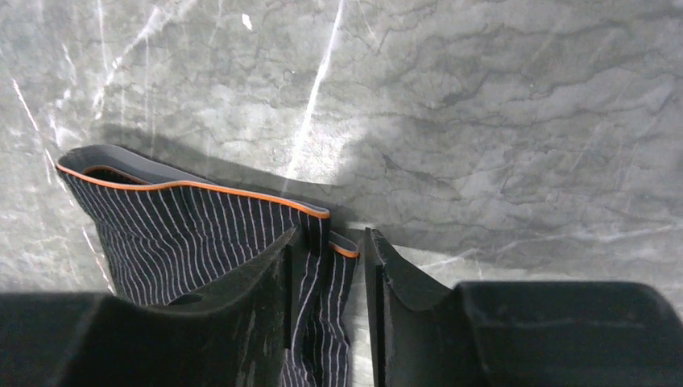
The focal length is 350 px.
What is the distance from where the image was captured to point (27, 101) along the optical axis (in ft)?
0.655

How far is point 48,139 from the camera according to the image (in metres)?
0.209

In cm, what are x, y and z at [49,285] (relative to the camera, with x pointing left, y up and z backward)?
(27.0, -8.4, -31.3)

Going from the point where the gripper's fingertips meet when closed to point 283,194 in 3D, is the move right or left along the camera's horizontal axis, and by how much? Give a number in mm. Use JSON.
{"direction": "left", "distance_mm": 24}

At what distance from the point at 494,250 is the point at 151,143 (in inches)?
6.72

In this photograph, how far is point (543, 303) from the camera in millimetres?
34

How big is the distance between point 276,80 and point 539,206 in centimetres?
10.8

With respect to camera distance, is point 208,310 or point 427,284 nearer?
point 208,310

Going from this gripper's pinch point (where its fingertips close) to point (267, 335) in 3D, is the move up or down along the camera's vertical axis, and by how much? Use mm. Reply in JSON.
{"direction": "down", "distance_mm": 19}

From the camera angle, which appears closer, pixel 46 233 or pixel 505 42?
pixel 505 42

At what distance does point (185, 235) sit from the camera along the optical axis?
0.602ft

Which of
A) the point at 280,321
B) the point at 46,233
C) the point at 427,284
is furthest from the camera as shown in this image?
the point at 46,233

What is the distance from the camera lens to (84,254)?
260mm

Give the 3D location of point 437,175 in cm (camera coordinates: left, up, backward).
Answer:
(-3.4, 0.6, -13.1)

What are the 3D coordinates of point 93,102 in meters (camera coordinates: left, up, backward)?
(0.132, 0.046, -0.180)

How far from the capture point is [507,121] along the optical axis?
0.113 m

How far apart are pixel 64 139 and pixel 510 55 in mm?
238

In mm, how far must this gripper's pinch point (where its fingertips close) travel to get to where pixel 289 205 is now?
24

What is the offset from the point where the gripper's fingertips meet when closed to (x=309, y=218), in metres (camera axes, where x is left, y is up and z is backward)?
(0.011, 0.007, -0.005)

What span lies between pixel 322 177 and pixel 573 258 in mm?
101

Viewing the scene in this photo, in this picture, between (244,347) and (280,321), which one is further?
(280,321)

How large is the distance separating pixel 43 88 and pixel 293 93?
0.155 meters

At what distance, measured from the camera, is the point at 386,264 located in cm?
10.0

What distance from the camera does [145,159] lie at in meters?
0.181

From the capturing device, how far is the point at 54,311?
3.3 cm

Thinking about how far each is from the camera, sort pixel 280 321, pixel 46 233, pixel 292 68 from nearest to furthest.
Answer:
pixel 280 321 → pixel 292 68 → pixel 46 233

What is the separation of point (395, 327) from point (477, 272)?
0.091 meters
